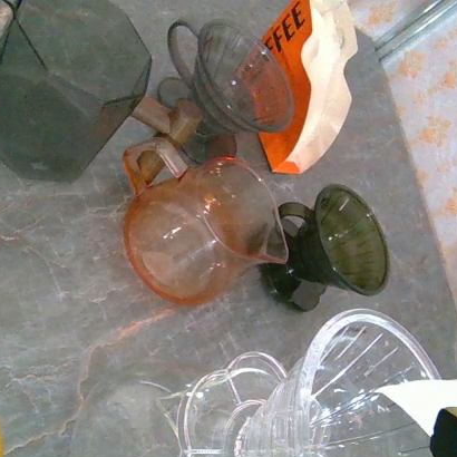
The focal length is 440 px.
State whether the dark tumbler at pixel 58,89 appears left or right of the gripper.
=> left
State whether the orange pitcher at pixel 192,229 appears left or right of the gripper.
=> left
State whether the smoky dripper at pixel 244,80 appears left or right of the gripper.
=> right
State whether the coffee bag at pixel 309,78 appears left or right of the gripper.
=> right
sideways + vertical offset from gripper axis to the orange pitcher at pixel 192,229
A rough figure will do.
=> 2 cm left and 6 cm down
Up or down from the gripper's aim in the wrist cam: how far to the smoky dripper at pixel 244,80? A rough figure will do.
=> 5 cm up
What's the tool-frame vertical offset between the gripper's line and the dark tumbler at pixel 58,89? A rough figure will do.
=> 6 cm up
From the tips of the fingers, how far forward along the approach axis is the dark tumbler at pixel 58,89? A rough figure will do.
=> 19 cm
